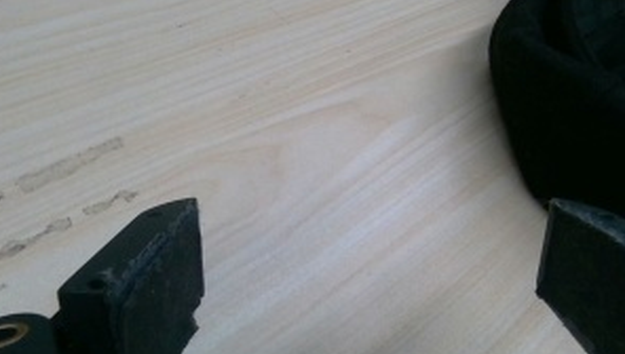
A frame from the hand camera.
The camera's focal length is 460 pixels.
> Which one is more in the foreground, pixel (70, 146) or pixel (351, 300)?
pixel (351, 300)
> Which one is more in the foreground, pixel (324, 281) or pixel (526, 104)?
pixel (324, 281)
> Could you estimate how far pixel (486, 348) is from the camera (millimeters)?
around 149 mm
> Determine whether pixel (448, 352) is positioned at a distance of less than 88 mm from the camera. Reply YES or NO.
NO
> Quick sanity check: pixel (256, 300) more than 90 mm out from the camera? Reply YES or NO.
YES
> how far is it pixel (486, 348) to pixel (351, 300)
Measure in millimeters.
around 48 mm
